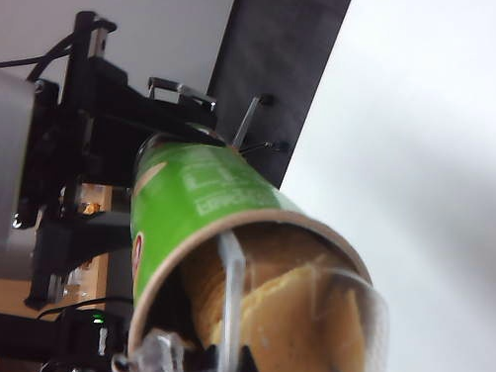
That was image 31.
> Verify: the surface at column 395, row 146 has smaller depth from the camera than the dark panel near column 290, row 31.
yes
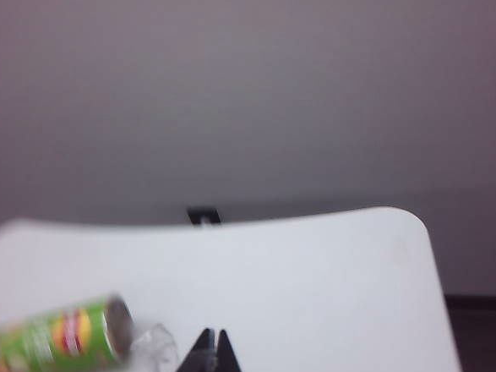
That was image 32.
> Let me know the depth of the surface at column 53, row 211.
4.0 ft
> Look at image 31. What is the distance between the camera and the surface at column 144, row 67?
9.2 ft
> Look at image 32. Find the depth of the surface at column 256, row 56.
2.4 ft
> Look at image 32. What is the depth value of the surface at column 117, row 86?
2.8 ft
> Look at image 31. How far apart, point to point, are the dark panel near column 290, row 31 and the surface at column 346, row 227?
6.8 ft
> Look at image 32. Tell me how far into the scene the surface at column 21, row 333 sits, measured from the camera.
1.4 ft
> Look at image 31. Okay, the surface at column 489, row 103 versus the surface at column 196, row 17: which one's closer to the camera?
the surface at column 489, row 103
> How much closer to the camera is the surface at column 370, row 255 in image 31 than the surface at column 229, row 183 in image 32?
1.9 ft
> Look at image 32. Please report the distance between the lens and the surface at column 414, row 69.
2.2 ft
